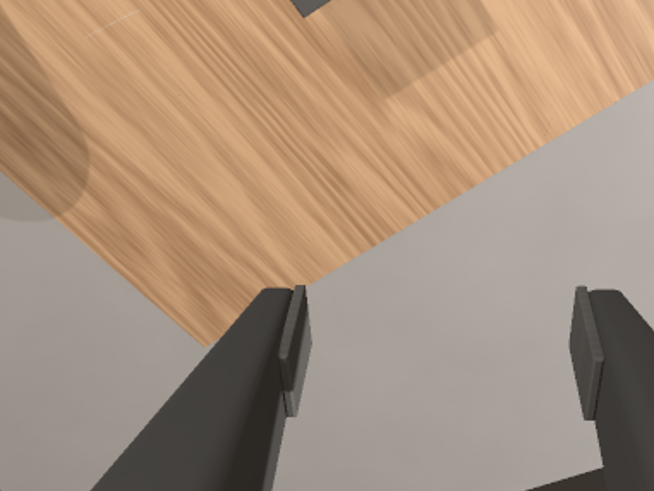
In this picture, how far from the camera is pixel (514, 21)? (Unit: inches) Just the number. 14.9
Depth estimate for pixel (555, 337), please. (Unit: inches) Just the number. 19.3
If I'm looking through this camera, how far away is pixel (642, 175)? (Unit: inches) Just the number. 16.5
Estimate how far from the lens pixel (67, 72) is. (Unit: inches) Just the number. 16.3
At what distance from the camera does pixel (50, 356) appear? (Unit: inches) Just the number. 20.9
